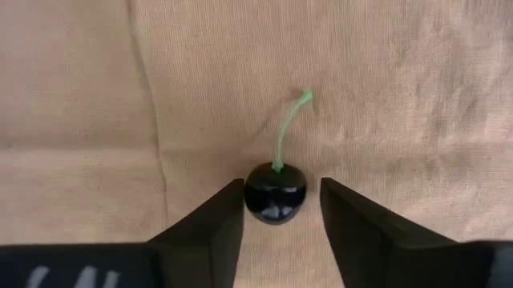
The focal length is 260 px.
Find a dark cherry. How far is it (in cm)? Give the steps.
Location: (275, 190)
Endpoints: (271, 224), (276, 173)
Apparent size = √((276 - 271)² + (224 - 173)²) = 51 px
Actual size ≈ 2.1 cm
Distance from the camera = focal length × actual size / apparent size = 260 × 2.1 / 51 = 10.7 cm
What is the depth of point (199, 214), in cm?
7.3
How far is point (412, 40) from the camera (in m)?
0.10
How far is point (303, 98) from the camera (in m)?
0.11
